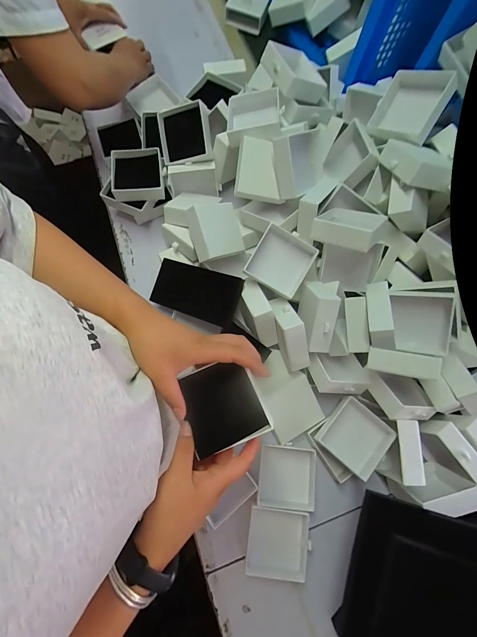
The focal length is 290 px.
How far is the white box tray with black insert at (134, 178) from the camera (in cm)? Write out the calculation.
Edges: (110, 175), (163, 176)
True span ≈ 9.8 cm
Span in pixels = sqrt((163 - 110)^2 + (176 - 175)^2) = 53 px
Depth = focal length * true span / span in pixels = 290 * 9.8 / 53 = 53.6 cm
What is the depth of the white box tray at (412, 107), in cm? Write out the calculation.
Edges: (368, 132), (455, 72)
True span ≈ 16.8 cm
Span in pixels = sqrt((455 - 368)^2 + (132 - 72)^2) = 106 px
Depth = focal length * true span / span in pixels = 290 * 16.8 / 106 = 46.0 cm
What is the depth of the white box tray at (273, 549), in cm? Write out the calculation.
Edges: (278, 509), (278, 580)
True span ≈ 10.9 cm
Span in pixels = 580 - 509 = 71 px
Depth = focal length * true span / span in pixels = 290 * 10.9 / 71 = 44.5 cm
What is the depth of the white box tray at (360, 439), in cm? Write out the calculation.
Edges: (329, 416), (381, 459)
True span ≈ 10.7 cm
Span in pixels = sqrt((381 - 329)^2 + (459 - 416)^2) = 67 px
Depth = focal length * true span / span in pixels = 290 * 10.7 / 67 = 46.3 cm
